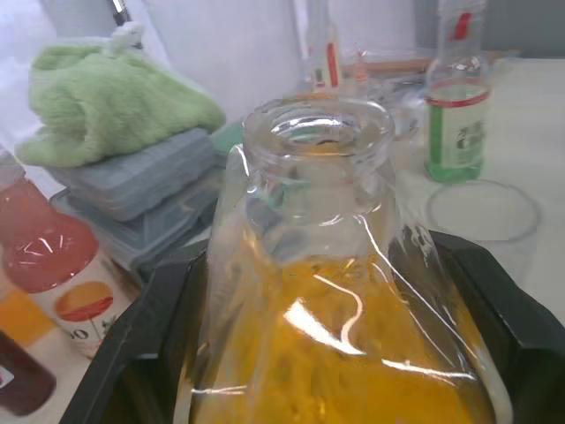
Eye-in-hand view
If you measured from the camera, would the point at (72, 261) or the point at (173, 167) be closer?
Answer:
the point at (72, 261)
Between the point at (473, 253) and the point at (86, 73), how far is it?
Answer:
~316mm
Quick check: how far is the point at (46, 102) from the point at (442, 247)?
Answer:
~304mm
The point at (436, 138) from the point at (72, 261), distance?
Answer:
~369mm
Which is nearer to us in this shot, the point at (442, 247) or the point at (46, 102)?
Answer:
the point at (442, 247)
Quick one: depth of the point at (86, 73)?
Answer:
~284mm
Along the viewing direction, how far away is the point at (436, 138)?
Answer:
~380mm
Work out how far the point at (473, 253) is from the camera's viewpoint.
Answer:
~76mm
